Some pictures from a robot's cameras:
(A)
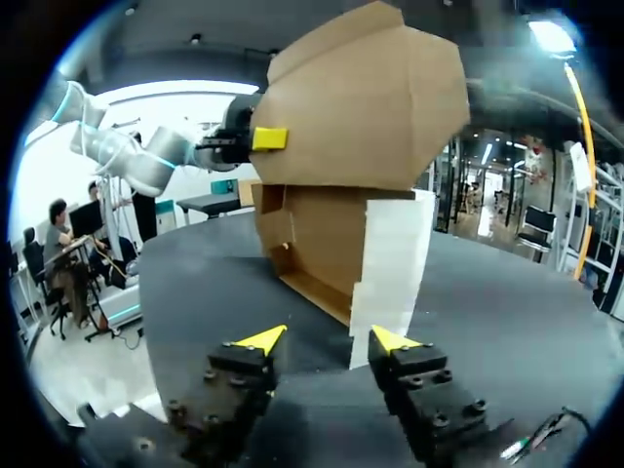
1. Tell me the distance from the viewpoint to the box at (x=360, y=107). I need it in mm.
119 millimetres
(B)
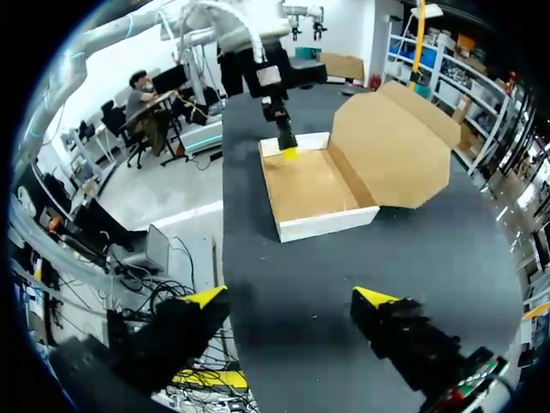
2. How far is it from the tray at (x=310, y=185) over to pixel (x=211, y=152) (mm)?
1705 millimetres
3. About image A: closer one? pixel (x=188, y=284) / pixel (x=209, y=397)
pixel (x=209, y=397)
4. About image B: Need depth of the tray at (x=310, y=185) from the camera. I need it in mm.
307 millimetres
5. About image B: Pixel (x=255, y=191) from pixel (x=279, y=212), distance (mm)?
64 millimetres
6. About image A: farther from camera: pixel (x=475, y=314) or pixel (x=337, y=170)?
pixel (x=475, y=314)
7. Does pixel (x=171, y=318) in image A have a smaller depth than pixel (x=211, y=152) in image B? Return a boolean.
true
